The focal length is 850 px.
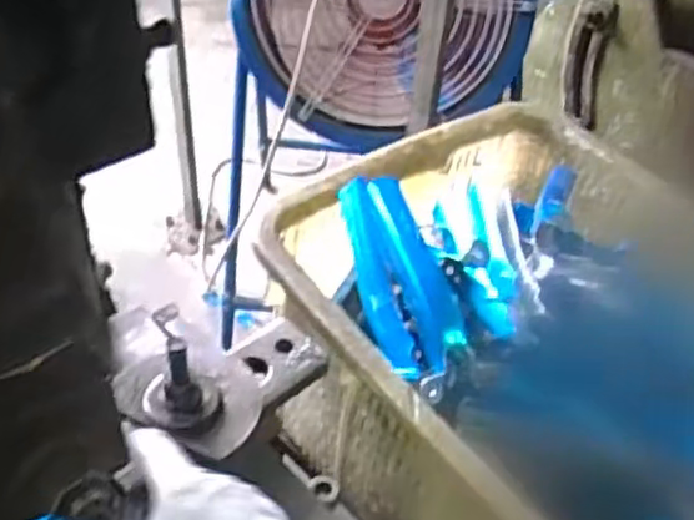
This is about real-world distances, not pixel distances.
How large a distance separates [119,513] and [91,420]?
0.616ft

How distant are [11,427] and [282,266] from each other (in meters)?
0.359

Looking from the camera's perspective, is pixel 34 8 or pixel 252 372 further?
pixel 252 372

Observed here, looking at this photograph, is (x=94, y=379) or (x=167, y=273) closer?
(x=94, y=379)

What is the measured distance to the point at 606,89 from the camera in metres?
1.644

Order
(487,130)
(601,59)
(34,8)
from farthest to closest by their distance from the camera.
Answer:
(601,59), (487,130), (34,8)

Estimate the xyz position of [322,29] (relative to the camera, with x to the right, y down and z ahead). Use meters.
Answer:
(-0.035, -0.342, 1.270)

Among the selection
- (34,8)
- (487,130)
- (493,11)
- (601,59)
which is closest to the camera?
(34,8)

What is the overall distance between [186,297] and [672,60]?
3.399 ft

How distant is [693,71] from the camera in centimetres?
148.8

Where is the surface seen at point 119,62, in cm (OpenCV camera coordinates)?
(-10.9, -9.4, 41.7)

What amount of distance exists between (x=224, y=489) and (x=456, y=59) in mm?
951

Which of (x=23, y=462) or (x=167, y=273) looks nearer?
(x=23, y=462)

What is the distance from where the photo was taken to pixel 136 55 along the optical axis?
42.8 cm

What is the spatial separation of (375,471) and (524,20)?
80.5cm

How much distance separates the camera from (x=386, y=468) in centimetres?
68.5

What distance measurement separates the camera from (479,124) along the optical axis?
878 millimetres

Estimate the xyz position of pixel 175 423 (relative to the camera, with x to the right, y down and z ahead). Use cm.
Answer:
(-10.7, 10.3, 53.6)

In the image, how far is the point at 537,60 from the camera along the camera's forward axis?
1.738 m

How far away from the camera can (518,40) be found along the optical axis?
4.175 feet

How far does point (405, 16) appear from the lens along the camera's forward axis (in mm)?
1251

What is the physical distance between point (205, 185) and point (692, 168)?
112.7cm

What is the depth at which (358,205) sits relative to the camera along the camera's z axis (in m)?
0.753
